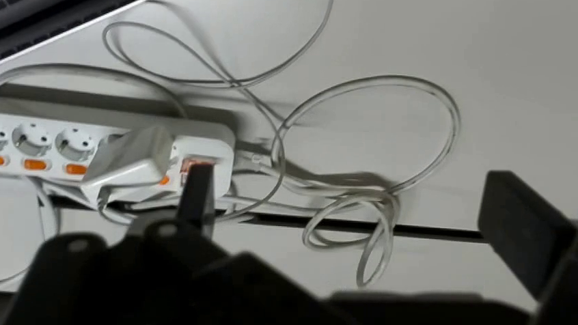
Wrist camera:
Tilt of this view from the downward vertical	36°
